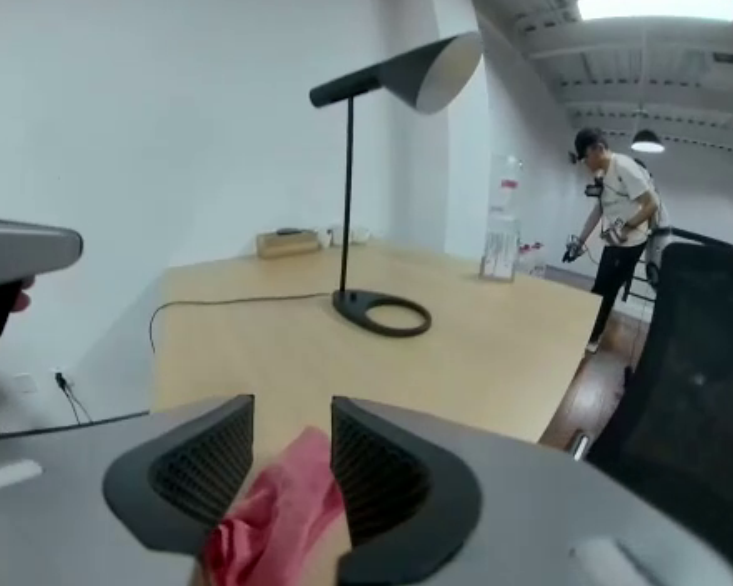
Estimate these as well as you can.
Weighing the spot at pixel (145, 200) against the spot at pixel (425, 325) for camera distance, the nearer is the spot at pixel (425, 325).
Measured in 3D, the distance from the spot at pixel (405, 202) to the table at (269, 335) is 50.2 inches.
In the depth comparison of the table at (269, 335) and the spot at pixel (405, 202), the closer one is the table at (269, 335).
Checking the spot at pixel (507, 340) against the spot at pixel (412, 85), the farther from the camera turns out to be the spot at pixel (507, 340).
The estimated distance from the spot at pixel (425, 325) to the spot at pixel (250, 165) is 34.1 inches.
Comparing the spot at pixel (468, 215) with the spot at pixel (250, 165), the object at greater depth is the spot at pixel (468, 215).
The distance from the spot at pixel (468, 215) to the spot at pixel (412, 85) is 50.7 inches.
